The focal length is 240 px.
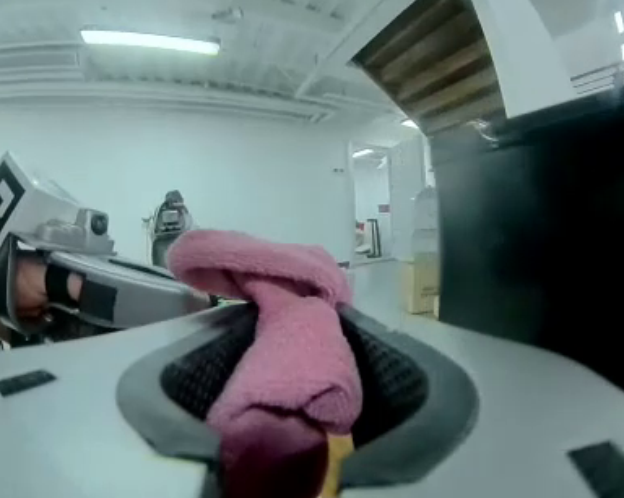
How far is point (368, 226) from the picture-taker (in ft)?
13.929

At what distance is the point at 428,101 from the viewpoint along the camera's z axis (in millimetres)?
2273

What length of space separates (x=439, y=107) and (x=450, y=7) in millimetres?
1107

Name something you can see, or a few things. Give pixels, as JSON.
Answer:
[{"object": "cloth", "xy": [278, 334]}]

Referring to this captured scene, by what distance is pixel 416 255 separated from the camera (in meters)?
2.029

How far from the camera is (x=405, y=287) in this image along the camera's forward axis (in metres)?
2.202

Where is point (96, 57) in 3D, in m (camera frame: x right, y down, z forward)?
(-2.469, -2.024, 1.627)

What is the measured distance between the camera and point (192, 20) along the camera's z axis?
1.437 meters

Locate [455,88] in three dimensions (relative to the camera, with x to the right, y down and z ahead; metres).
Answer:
(1.496, -1.524, 1.944)

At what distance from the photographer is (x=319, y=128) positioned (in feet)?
11.408

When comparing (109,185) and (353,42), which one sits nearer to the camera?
(353,42)

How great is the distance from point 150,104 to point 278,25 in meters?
1.938

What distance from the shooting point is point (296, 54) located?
2.148 meters

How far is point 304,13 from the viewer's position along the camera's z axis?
150.2 centimetres

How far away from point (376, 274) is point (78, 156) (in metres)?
4.148

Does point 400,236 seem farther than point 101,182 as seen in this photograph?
Yes

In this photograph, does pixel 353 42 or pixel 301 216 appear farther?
pixel 301 216

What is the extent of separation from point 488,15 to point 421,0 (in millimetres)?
843
